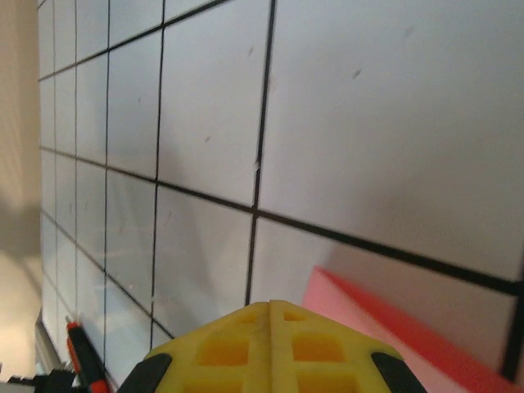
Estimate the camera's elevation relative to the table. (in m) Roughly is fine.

It's 0.10 meters up.

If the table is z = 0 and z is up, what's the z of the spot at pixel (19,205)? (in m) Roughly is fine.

Its height is 0.02 meters.

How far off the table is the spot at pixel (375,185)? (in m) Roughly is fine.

Its height is 0.00 meters.

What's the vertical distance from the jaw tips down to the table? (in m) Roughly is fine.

The tips are 0.04 meters up.

